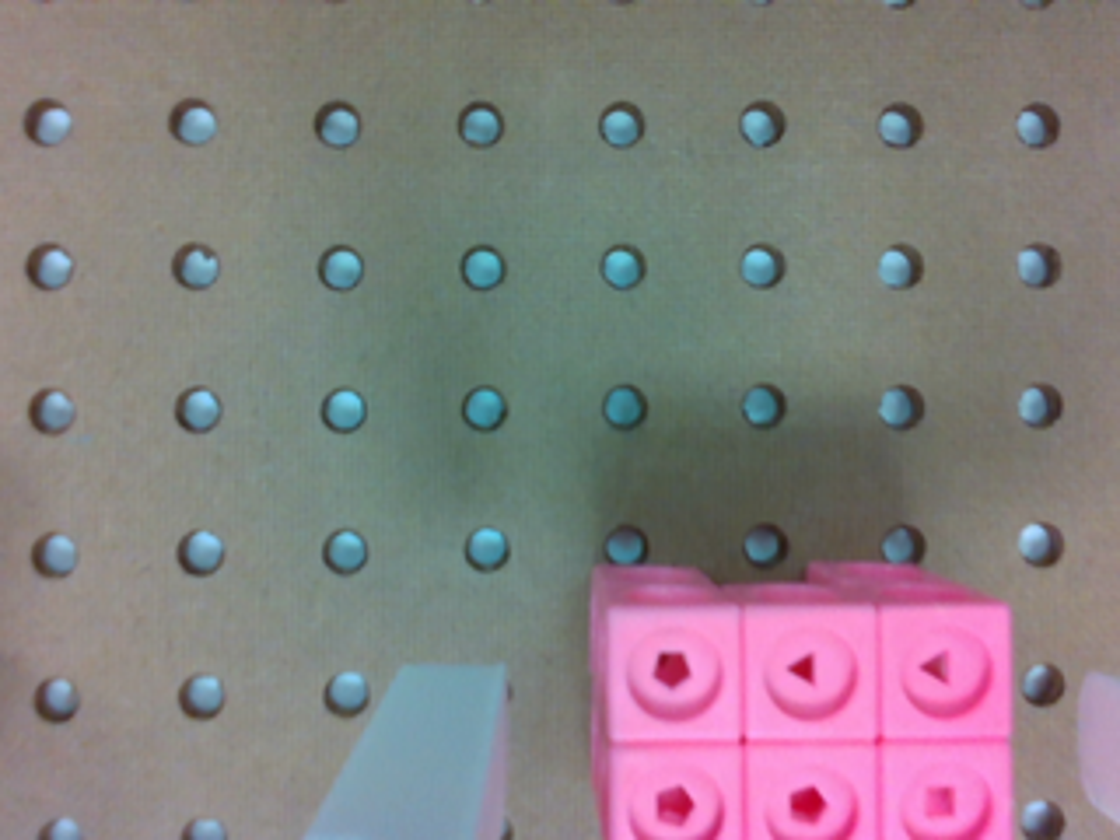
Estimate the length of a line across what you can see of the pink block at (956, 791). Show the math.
Physical size ≈ 1.8 cm
Edge pixels: (883, 791), (1013, 791)
Size in the image = 1013 - 883 = 130 px
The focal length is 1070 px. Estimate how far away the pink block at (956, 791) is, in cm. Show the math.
Distance from the camera = focal length × physical size / size in the image = 1070 × 1.8 / 130 = 14.8 cm
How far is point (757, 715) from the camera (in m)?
0.15
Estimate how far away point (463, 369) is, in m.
0.18
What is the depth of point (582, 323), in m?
0.18
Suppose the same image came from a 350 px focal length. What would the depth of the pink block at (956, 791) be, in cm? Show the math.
Distance from the camera = focal length × physical size / size in the image = 350 × 1.8 / 130 = 4.8 cm
